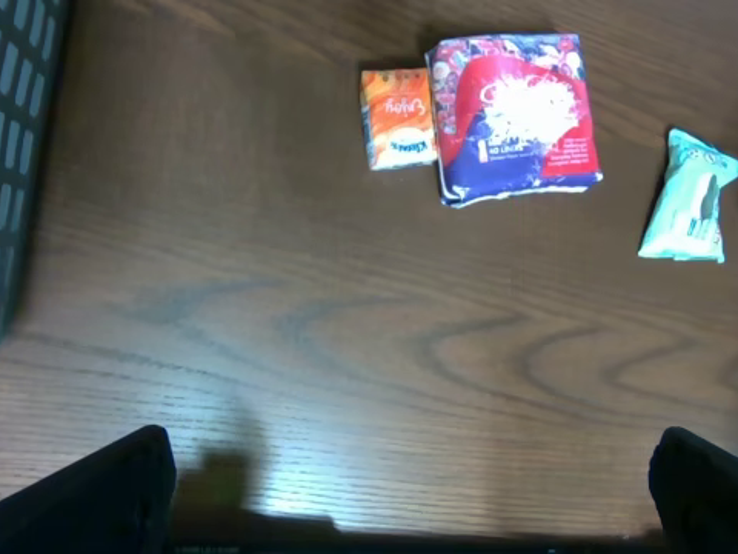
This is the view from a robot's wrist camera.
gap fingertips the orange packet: 34.3 cm
